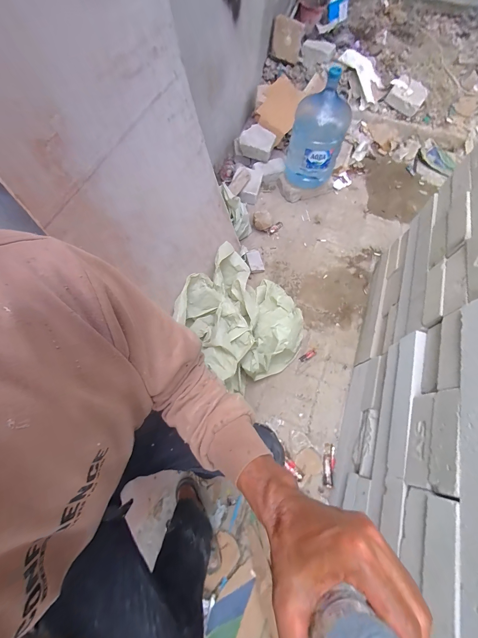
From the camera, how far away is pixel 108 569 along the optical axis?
45.6cm

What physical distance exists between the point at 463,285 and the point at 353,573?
0.689 metres

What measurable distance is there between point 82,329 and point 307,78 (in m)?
2.323

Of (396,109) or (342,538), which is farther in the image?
(396,109)

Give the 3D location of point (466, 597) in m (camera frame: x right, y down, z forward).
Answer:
(0.325, 0.399, 0.373)

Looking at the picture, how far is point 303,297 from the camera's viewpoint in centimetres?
124.0

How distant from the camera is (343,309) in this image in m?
1.238

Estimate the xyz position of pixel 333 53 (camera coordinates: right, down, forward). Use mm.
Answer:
(633, -1777, 1745)

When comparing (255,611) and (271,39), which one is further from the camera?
(271,39)

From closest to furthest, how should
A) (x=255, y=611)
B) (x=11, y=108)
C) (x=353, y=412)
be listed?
(x=11, y=108)
(x=255, y=611)
(x=353, y=412)

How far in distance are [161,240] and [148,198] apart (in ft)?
0.424

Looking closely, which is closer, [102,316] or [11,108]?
[102,316]

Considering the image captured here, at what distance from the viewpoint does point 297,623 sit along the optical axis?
191mm

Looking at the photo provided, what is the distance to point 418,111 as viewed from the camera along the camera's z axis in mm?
1662

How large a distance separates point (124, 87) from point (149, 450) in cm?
81.2

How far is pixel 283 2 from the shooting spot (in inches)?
71.72

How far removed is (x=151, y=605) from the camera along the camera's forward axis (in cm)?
46.4

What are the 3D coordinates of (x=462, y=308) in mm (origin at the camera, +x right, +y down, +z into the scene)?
(496, -23, 580)

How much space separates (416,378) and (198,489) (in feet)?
2.540

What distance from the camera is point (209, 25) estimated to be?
99.7cm

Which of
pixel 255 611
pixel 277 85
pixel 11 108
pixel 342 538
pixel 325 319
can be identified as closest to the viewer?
pixel 342 538

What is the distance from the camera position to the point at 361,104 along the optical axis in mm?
1713

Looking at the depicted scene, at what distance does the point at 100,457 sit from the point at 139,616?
416 mm
